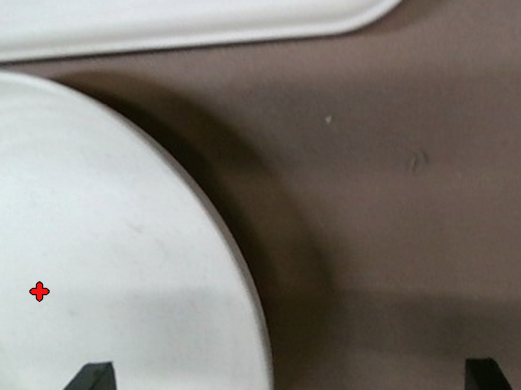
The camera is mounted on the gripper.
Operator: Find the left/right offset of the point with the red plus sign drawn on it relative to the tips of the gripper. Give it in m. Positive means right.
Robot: -0.108
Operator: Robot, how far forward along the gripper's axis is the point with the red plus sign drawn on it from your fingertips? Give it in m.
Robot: 0.077
